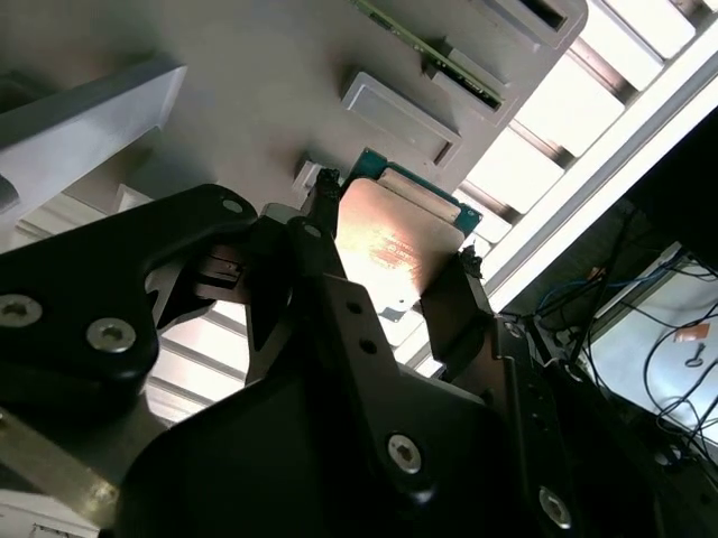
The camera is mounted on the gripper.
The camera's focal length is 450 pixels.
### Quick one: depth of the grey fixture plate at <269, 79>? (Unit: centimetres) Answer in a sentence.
From the lens, the grey fixture plate at <269, 79> is about 20.4 centimetres away.

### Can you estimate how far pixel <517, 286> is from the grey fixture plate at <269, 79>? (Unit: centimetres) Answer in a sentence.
Between the grey fixture plate at <269, 79> and pixel <517, 286>, the distance is 18.5 centimetres.

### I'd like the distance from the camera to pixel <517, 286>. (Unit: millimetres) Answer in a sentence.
The z-distance from the camera to pixel <517, 286> is 275 millimetres.

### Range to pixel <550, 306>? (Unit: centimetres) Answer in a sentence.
Pixel <550, 306> is at a depth of 123.8 centimetres.

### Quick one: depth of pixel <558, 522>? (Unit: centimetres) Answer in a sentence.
Pixel <558, 522> sits 6.4 centimetres from the camera.

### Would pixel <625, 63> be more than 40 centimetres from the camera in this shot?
No.

